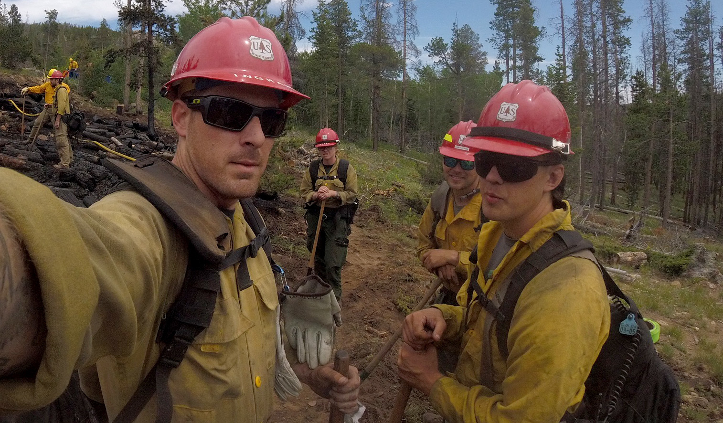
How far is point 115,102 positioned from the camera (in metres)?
25.2

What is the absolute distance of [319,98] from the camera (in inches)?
1431

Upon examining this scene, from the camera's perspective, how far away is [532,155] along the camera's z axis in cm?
205

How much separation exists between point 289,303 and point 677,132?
37650 millimetres

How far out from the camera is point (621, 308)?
193 cm

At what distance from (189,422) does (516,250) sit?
158 cm

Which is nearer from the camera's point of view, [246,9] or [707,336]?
[707,336]

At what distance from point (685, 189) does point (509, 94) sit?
1764 inches

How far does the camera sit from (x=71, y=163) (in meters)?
11.1

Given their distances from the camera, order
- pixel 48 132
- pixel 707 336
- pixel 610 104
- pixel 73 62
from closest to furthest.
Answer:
pixel 707 336 → pixel 48 132 → pixel 73 62 → pixel 610 104

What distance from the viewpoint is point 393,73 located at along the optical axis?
118ft

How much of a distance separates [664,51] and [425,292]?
42531 mm

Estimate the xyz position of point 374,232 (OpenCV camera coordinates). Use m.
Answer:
(0.40, 0.63, 12.22)

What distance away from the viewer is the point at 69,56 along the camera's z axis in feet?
129

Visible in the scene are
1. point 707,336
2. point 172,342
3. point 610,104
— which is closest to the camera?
point 172,342

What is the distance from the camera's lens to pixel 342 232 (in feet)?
22.6

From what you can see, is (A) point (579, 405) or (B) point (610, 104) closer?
(A) point (579, 405)

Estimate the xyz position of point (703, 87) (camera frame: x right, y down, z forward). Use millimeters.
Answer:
(32268, -11748, 38312)

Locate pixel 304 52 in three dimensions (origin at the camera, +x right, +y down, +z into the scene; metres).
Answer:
(-5.51, -15.45, 39.47)

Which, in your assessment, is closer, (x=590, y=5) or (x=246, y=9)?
(x=246, y=9)

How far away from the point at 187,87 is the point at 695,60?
47491 millimetres

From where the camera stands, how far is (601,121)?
102 feet

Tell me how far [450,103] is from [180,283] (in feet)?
155
